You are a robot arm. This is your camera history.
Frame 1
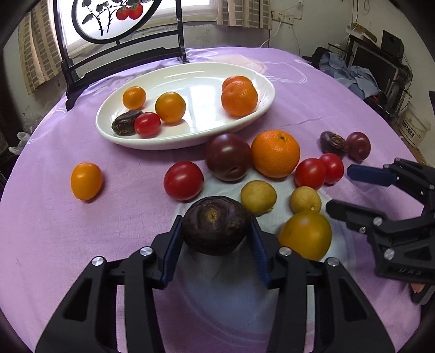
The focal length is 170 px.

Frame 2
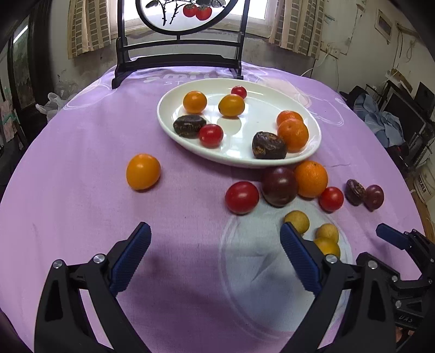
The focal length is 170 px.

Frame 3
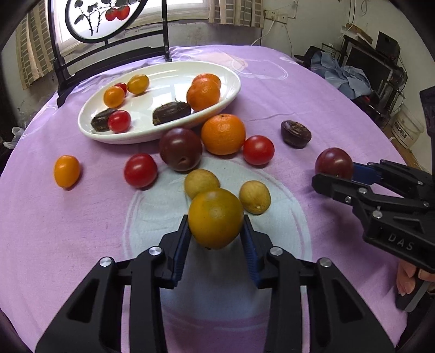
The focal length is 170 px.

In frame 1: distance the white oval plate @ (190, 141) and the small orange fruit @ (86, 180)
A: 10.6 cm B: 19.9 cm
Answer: A: 10.6 cm
